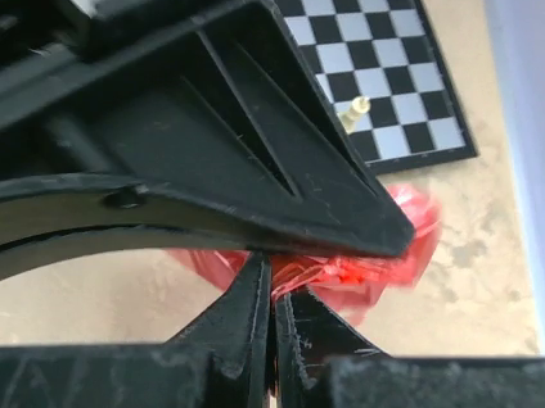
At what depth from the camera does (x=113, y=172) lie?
104 millimetres

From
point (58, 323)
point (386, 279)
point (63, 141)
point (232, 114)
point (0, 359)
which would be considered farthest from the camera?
point (58, 323)

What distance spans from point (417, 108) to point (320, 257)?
1.541ft

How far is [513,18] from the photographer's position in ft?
2.182

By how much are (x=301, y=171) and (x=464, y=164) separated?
1.657 feet

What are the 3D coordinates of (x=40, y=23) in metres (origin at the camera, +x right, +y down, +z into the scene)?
(-0.049, -0.038, 0.106)

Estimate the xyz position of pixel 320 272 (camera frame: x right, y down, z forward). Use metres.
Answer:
(0.013, 0.018, 0.136)

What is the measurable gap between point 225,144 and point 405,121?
466mm

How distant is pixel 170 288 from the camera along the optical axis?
468 millimetres

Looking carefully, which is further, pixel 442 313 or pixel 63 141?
pixel 442 313

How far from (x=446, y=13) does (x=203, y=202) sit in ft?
2.074

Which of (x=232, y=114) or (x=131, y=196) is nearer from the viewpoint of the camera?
(x=131, y=196)

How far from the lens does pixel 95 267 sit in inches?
17.98

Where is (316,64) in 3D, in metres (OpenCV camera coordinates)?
(0.048, -0.151, 0.547)

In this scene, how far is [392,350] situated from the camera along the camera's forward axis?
503 mm

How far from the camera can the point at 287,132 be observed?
13.5 cm

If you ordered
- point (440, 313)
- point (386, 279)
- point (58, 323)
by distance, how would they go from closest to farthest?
1. point (386, 279)
2. point (58, 323)
3. point (440, 313)

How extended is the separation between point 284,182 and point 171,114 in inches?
1.28

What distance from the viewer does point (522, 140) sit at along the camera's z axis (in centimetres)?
62.3

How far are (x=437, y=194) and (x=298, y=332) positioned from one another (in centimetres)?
51.4

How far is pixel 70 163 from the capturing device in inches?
3.97

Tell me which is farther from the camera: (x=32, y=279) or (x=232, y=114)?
(x=32, y=279)

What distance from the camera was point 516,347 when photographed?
0.538 metres
